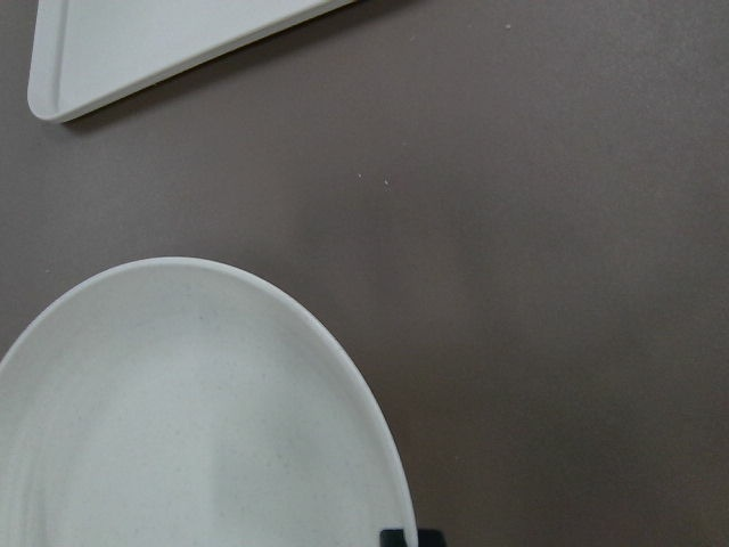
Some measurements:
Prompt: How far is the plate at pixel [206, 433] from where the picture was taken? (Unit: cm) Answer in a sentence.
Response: The plate at pixel [206, 433] sits 21.1 cm from the camera.

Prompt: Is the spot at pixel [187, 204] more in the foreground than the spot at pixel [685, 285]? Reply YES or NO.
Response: NO

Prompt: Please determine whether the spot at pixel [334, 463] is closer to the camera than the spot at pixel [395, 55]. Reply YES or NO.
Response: YES

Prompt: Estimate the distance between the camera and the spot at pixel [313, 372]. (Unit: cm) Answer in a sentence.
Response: Seen from the camera, the spot at pixel [313, 372] lies at a depth of 19.8 cm.

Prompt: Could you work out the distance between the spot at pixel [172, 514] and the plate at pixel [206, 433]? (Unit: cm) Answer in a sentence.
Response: The plate at pixel [206, 433] lies at a distance from the spot at pixel [172, 514] of about 3.5 cm.

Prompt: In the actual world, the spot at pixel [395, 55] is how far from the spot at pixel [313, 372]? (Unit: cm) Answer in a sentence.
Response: Measured point to point, the spot at pixel [395, 55] and the spot at pixel [313, 372] are 16.0 cm apart.

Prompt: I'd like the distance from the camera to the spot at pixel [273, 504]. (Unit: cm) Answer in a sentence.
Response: Seen from the camera, the spot at pixel [273, 504] lies at a depth of 19.9 cm.

